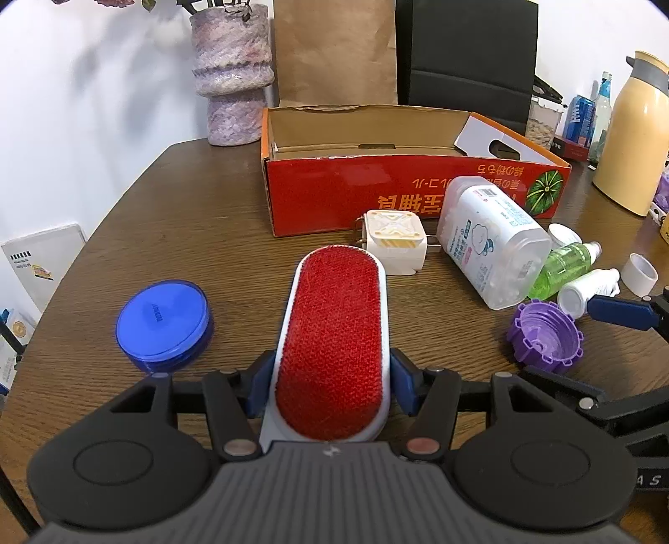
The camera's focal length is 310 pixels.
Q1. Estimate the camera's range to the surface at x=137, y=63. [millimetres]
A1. 408 mm

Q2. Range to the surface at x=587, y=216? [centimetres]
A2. 32.4 cm

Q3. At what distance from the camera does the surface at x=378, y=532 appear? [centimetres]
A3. 3.7 cm

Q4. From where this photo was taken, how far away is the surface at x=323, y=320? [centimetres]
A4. 14.9 cm

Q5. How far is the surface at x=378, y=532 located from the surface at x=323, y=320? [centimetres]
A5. 11.5 cm

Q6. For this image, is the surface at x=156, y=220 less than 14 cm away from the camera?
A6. No

